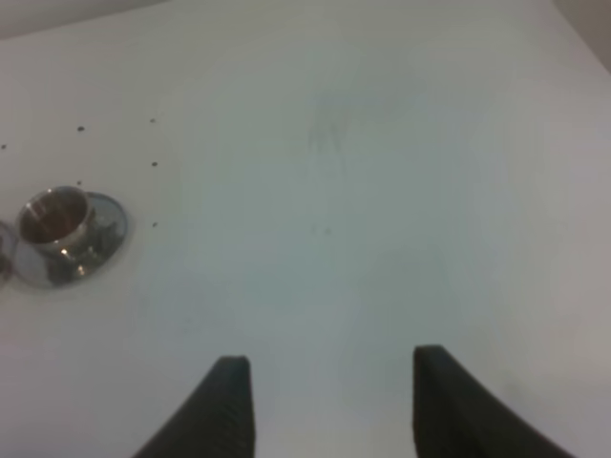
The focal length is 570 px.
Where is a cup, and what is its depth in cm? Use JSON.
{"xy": [55, 223], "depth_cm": 33.9}
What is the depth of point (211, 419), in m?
0.090
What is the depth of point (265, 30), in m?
0.472
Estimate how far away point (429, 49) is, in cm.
43.0
